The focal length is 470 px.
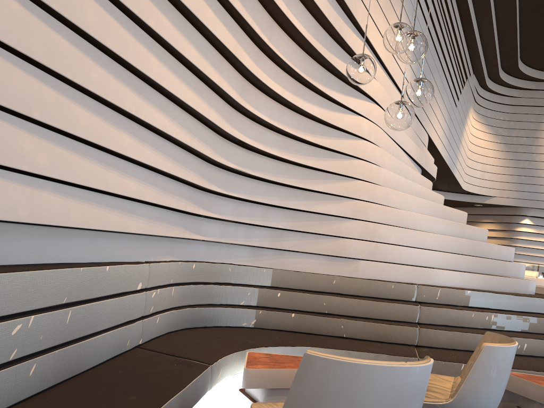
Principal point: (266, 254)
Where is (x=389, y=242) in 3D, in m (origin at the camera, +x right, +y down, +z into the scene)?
(1.19, -0.12, 4.51)

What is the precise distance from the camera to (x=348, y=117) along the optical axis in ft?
13.1

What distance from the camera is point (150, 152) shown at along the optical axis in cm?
241

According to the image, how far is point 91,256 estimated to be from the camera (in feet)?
7.79

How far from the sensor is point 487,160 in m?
11.0

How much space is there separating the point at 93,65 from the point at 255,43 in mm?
1383

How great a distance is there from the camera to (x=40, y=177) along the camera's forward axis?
187 cm

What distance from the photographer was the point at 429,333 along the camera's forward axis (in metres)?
4.16

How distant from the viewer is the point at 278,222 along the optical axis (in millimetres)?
4028

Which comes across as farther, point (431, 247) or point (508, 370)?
point (431, 247)

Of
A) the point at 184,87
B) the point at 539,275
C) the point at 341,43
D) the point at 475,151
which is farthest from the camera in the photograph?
the point at 539,275

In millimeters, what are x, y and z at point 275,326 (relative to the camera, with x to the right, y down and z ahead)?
(82, 628, 4068)

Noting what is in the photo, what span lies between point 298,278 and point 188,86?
2.16 m

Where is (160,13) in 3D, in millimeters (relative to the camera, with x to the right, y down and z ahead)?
(-470, -1072, 2078)

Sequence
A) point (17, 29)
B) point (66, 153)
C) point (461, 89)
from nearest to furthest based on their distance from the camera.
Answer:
point (17, 29)
point (66, 153)
point (461, 89)

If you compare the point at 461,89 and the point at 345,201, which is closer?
the point at 345,201

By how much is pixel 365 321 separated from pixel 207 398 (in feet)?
5.47

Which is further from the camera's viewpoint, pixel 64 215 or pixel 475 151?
pixel 475 151

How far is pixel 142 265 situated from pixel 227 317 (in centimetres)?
125

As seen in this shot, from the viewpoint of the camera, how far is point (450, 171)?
8779mm

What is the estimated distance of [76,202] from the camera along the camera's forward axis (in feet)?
6.53

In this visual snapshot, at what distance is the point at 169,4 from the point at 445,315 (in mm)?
3522

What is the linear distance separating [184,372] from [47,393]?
29.1 inches
